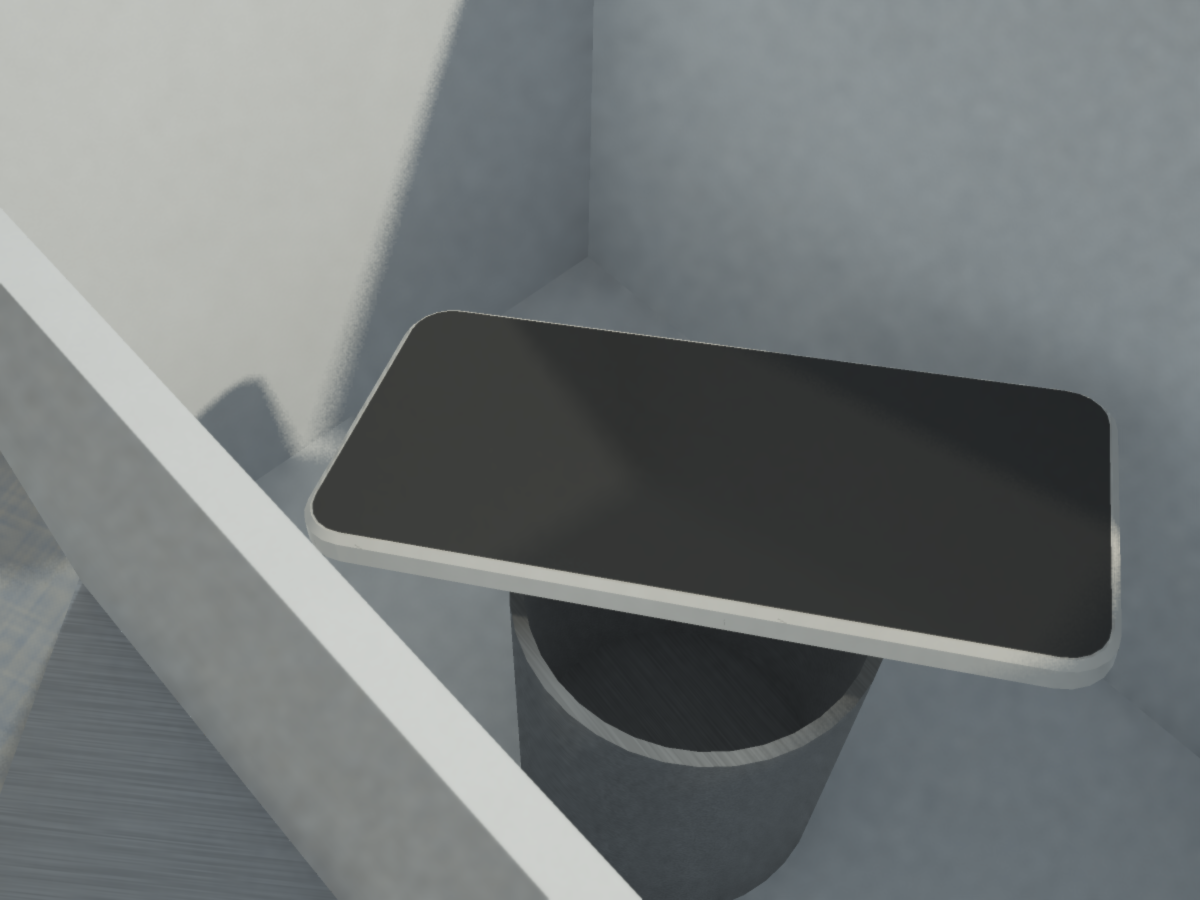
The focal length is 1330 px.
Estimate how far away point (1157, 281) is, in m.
0.279
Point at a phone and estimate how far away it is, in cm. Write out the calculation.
Pixel: (741, 493)
Edge pixels: (358, 414), (1119, 550)
Span in the image = √((1119 - 358)² + (550 - 414)²) = 773 px
True span ≈ 15.9 cm
Distance from the camera = focal length × true span / span in the image = 1330 × 15.9 / 773 = 27.4 cm
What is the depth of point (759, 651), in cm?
36.3
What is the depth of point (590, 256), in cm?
45.7
